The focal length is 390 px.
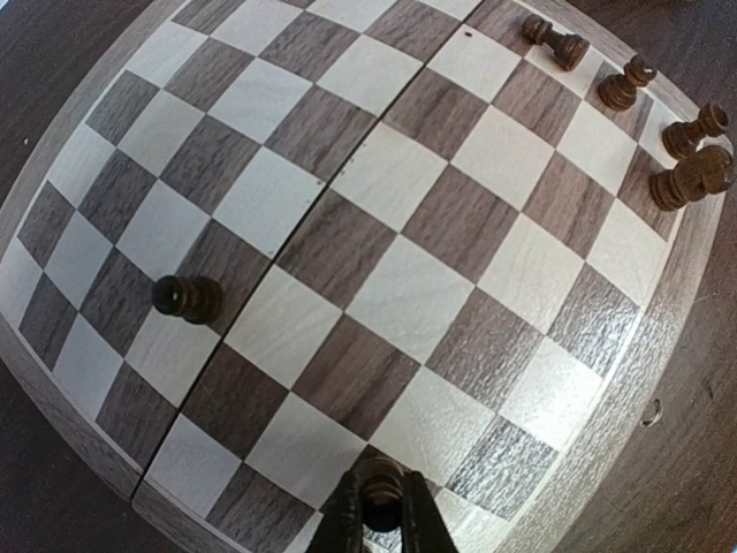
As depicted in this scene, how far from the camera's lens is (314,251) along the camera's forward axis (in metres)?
0.123

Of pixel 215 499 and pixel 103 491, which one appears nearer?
pixel 215 499

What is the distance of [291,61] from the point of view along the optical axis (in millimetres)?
130

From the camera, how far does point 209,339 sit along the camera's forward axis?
0.120 meters

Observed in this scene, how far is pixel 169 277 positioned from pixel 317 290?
4.6cm

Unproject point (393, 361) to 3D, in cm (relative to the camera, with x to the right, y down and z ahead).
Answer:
(0.4, 2.3, 12.0)

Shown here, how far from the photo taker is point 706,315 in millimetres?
148

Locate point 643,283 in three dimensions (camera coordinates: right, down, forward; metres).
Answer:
(0.100, -0.002, 0.124)

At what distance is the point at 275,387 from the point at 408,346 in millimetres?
44

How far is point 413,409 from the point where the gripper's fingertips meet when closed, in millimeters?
31

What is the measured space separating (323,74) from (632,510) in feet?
0.773

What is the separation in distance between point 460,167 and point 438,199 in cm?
1.4

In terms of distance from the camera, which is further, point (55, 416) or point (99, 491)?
point (99, 491)

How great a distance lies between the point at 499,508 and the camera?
4.57 inches

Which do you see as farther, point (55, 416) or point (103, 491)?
point (103, 491)

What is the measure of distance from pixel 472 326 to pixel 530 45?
0.119m

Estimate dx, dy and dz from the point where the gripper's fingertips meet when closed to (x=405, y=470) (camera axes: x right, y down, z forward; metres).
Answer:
(0.008, 0.006, 0.024)

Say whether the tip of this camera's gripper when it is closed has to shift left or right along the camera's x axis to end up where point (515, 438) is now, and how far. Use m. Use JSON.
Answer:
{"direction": "right", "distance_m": 0.045}

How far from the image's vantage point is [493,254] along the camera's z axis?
124 millimetres

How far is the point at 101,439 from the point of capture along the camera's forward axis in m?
0.115

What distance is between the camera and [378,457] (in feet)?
0.384

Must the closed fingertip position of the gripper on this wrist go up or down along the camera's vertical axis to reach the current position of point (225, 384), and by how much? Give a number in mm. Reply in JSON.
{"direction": "up", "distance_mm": 21}

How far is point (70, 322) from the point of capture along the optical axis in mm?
120

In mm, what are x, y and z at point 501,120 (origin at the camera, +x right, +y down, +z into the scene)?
(45, -61, 128)

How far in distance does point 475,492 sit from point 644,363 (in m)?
0.079
